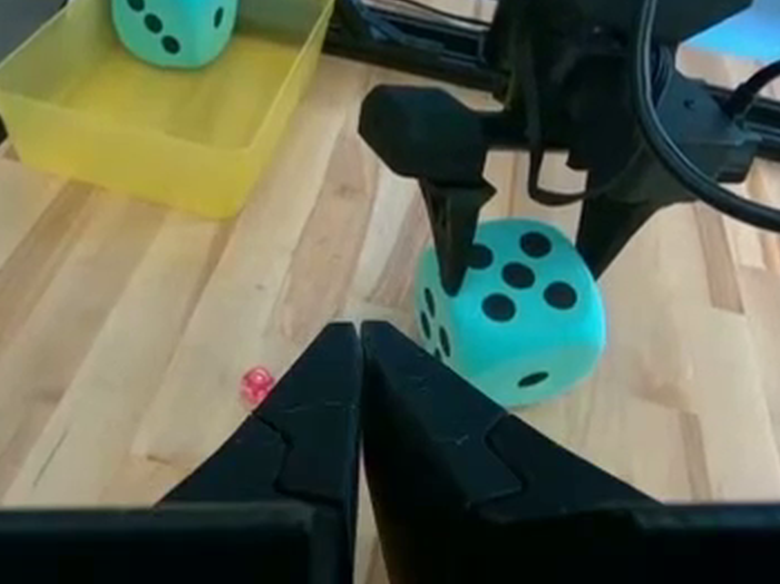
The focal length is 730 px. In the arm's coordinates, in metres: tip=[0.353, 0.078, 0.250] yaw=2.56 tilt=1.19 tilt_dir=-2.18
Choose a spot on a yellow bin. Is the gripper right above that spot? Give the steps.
Yellow bin: at (186, 143)
Going straight down, the gripper lands: below the image
Error right in the image ≈ -0.074 m
Error up in the image ≈ 0.306 m
Image right, in the arm's axes = (cos(yaw), sin(yaw)) = (cos(2.56), sin(2.56)) = (-0.836, 0.549)
Image up, in the arm's axes = (-sin(yaw), cos(yaw)) = (-0.549, -0.836)
Move = error right × image right + error up × image up = -0.074 × (-0.836, 0.549) + 0.306 × (-0.549, -0.836) = (-0.106, -0.296) m
Goal = tip + move = (0.353, 0.078) + (-0.106, -0.296) = (0.247, -0.218) m
Length of the move = √((-0.106)² + (-0.296)²) = 0.314 m
Lined up (within 0.02 m)? 0.314 ≥ 0.02, so no
